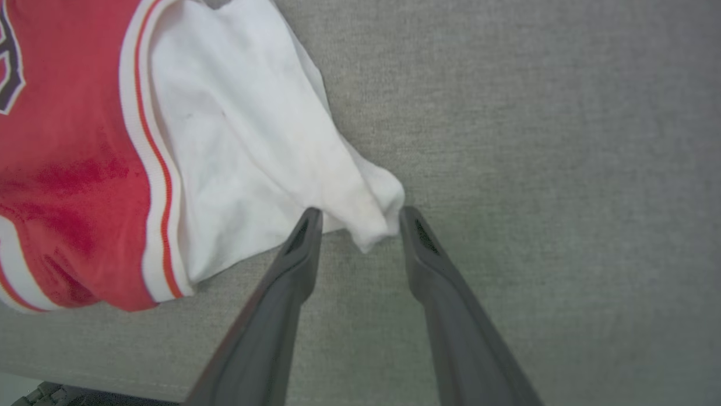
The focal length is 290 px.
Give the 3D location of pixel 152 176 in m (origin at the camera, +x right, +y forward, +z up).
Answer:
(-0.092, 0.122, 0.012)

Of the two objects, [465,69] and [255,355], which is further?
[465,69]

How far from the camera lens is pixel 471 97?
121mm

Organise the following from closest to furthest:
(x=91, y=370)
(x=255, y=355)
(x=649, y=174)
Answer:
(x=255, y=355) < (x=649, y=174) < (x=91, y=370)

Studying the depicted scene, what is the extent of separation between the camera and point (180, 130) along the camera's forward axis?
12.0cm

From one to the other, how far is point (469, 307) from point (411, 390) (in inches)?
3.00

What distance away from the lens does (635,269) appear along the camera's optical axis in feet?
0.362

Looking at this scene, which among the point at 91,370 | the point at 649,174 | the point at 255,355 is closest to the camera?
the point at 255,355

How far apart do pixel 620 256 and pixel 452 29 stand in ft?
0.388

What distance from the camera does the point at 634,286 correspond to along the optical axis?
110mm

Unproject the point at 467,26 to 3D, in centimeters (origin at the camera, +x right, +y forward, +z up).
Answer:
(4.8, 12.4, 7.9)

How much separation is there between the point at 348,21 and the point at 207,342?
0.165 m

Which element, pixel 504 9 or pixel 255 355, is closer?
pixel 255 355

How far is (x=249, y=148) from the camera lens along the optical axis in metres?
0.115

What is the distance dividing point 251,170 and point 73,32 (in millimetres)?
112

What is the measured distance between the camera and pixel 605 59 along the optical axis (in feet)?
0.381

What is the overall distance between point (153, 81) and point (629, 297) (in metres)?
0.213

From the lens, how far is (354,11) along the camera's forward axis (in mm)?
130

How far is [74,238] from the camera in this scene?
0.120 meters

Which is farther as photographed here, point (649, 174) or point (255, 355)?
point (649, 174)

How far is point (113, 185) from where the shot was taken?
0.125 metres

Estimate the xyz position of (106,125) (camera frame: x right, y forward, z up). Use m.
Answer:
(-0.108, 0.115, 0.033)

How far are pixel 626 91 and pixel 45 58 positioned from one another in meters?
0.264
